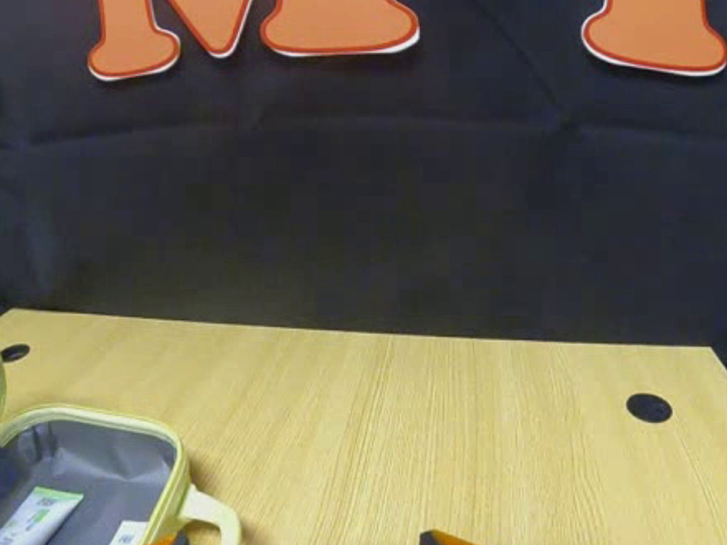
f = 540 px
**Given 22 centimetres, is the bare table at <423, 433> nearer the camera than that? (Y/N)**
N

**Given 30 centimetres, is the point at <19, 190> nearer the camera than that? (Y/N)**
N

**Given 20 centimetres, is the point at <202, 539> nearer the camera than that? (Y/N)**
N

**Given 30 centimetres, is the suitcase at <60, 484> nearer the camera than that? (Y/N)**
N

